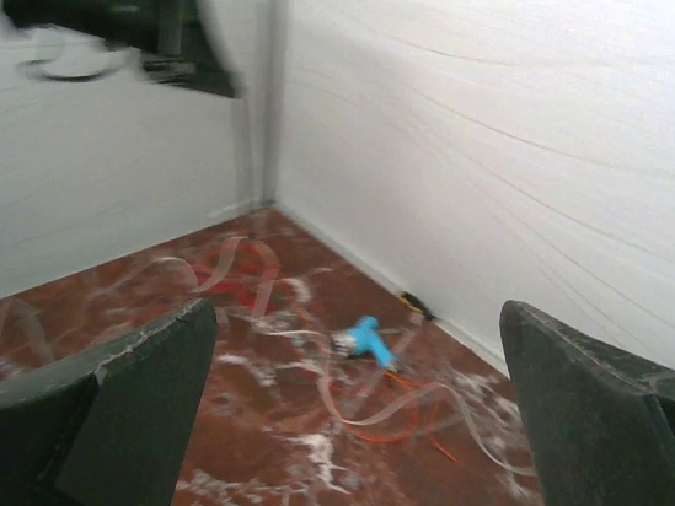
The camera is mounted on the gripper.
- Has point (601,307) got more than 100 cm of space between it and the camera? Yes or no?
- No.
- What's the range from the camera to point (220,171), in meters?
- 0.951 m.
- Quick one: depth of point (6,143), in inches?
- 26.5 in.
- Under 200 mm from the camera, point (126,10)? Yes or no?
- No.
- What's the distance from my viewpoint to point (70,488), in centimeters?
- 7.7 cm.
